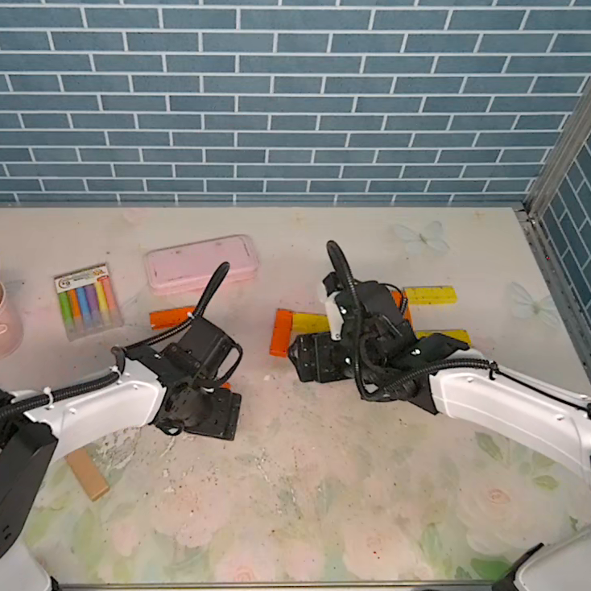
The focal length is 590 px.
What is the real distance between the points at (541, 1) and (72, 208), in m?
0.94
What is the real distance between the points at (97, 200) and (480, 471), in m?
0.88
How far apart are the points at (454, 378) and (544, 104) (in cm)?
72.4
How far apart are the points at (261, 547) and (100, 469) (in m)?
0.26
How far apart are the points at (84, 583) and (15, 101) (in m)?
0.80
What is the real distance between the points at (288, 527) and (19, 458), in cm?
50.6
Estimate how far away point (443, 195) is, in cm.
126.8
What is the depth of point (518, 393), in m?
0.55
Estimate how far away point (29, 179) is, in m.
1.22
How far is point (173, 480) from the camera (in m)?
0.88
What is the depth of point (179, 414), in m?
0.69
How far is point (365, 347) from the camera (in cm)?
68.1
